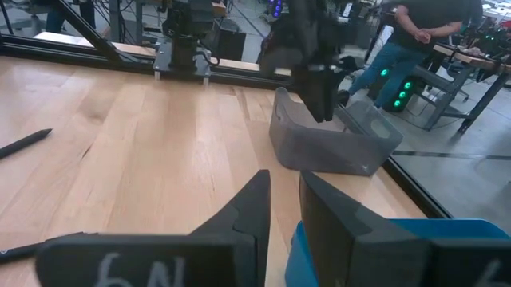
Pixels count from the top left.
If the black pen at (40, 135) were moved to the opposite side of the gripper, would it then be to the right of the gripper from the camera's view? Yes.
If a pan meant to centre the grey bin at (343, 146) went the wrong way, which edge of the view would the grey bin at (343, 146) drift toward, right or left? Right.
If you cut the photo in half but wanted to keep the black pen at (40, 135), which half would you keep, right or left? Left.
